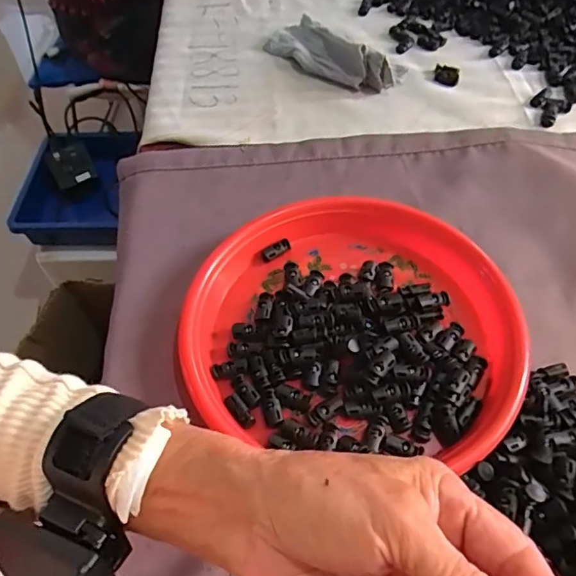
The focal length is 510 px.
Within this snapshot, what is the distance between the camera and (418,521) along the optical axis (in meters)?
0.17

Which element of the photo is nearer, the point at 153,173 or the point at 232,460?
the point at 232,460

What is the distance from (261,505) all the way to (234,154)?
42.3cm

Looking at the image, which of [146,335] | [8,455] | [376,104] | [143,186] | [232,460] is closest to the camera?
[232,460]

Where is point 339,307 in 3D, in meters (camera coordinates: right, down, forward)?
(0.041, 0.016, 0.411)

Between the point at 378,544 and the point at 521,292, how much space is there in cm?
32.1

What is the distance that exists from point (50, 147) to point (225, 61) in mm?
464

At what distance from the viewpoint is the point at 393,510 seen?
6.79 inches

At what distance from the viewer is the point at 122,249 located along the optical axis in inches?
19.34

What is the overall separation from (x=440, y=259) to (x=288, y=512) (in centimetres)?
31.1

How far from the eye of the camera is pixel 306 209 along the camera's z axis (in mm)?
466

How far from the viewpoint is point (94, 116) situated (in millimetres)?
1053

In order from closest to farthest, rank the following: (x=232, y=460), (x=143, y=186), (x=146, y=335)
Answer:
(x=232, y=460)
(x=146, y=335)
(x=143, y=186)

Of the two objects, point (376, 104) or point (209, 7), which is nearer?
point (376, 104)

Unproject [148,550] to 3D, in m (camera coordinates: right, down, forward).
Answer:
(-0.090, 0.170, 0.327)

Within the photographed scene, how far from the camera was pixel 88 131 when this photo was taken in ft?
3.37

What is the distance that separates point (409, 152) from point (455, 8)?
27.9cm

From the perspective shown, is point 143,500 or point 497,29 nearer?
point 143,500

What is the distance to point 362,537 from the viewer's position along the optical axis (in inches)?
6.75

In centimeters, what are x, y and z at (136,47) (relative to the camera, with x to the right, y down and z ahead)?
(-29.2, -46.5, 99.1)

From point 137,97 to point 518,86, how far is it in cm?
73.8

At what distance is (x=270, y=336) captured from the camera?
0.41 meters

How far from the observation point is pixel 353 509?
0.573 feet
